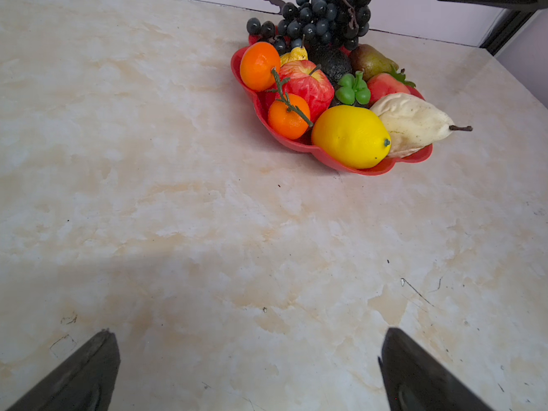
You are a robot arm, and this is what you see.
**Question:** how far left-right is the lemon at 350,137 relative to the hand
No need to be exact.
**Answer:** 4 inches to the right

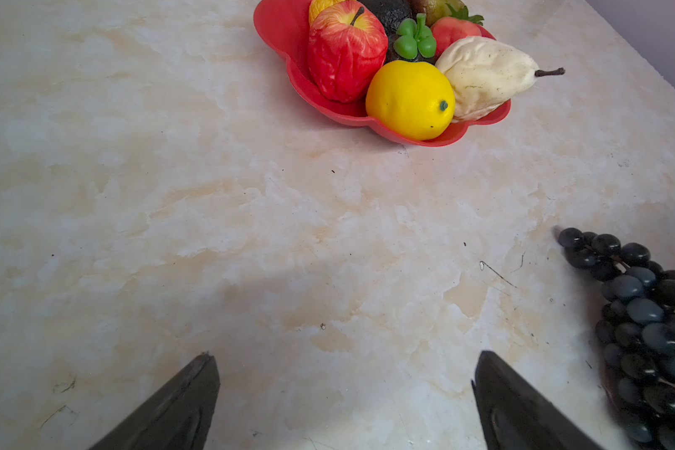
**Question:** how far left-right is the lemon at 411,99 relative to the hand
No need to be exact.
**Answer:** 2 inches to the right

